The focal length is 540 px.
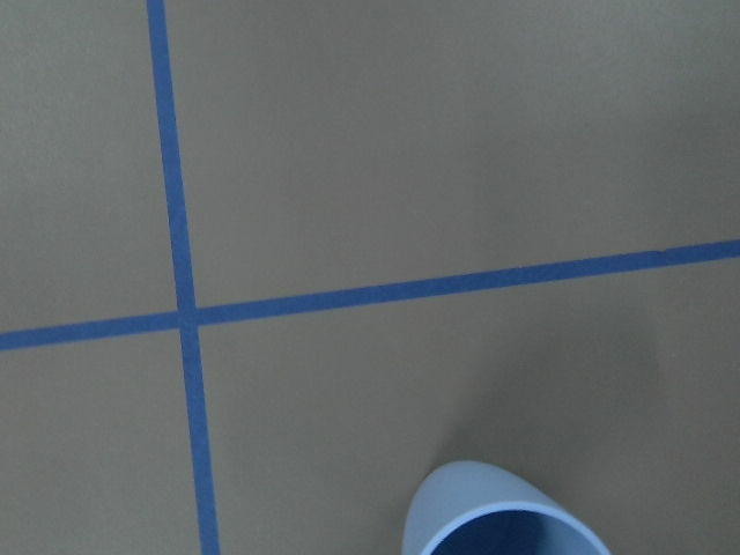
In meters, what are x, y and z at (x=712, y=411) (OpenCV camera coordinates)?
(0.187, 0.071, 0.294)

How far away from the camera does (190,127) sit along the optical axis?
306 millimetres

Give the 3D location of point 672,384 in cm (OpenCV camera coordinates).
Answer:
(16.6, 5.7, 29.5)

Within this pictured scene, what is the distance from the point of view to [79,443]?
0.968ft

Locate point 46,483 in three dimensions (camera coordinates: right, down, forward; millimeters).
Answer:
(-178, 112, 294)

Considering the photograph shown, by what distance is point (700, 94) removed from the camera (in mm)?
306

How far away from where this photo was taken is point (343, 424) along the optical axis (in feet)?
0.967

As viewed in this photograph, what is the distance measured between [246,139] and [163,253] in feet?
0.262

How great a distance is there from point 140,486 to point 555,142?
0.980 feet

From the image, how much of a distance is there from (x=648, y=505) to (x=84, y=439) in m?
0.309

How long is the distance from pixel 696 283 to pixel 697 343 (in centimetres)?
3.3

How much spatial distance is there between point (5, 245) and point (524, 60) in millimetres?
313

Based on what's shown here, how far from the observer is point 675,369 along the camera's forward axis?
29.5 centimetres

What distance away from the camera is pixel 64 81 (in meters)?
0.309

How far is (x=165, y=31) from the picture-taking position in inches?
12.21

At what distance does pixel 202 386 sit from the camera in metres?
0.297

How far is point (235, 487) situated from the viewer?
0.293 meters
